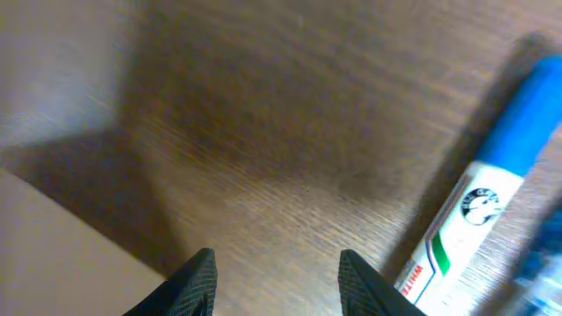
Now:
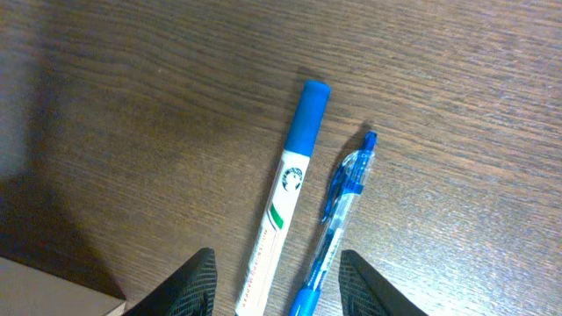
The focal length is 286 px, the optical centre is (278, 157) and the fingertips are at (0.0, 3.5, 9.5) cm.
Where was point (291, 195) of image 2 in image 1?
[473, 229]
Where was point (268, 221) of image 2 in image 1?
[426, 256]
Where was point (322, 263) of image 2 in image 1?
out of view
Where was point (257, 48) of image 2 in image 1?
[461, 2]
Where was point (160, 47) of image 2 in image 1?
out of view
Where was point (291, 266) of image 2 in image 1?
out of view
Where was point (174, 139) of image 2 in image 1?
[304, 118]
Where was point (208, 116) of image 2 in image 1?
[361, 95]
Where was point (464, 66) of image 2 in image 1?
out of view
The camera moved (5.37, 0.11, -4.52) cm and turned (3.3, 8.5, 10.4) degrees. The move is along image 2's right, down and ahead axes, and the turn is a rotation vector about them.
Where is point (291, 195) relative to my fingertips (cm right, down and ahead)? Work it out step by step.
Match in image 1: (473, 229)
Lens distortion: small
With the camera's turn undone = (473, 229) rotated by (-3.3, -8.5, -10.4) degrees = (428, 209)
Parallax in x = 428 - 291 = 137 px
Pixels from centre = 428 - 278 = 150 px
Depth = (focal length * move right - pixels from centre * move ahead) / parallax = (286 * 5.37 - 150 * (-4.52)) / 137 = (1535.82 - (-678)) / 137 = 2213.82 / 137 = 16.2 cm
Right of the camera = (x - centre x) * depth / focal length = (291 - 278) * 16.2 / 286 = 0.7 cm
Down from the camera = (y - centre y) * depth / focal length = (195 - 157) * 16.2 / 286 = 2.2 cm
From the fingertips = (right, down, depth) - fingertips = (0.7, 2.2, 16.2) - (0.0, 3.5, 9.5) = (0.7, -1.3, 6.7) cm
Between the fingers? no
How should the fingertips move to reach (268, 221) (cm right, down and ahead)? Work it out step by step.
Match in image 1: (426, 256)
Lens distortion: small
With the camera's turn undone = (426, 256) rotated by (-3.3, -8.5, -10.4) degrees = (394, 244)
Parallax in x = 394 - 268 = 126 px
Pixels from centre = 394 - 278 = 116 px
Depth = (focal length * move right - pixels from centre * move ahead) / parallax = (286 * 5.37 - 116 * (-4.52)) / 126 = (1535.82 - (-524.32)) / 126 = 2060.14 / 126 = 16.4 cm
Right of the camera = (x - centre x) * depth / focal length = (268 - 278) * 16.4 / 286 = -0.6 cm
Down from the camera = (y - centre y) * depth / focal length = (221 - 157) * 16.4 / 286 = 3.7 cm
From the fingertips = (right, down, depth) - fingertips = (-0.6, 3.7, 16.4) - (0.0, 3.5, 9.5) = (-0.6, 0.2, 6.9) cm
Between the fingers? no
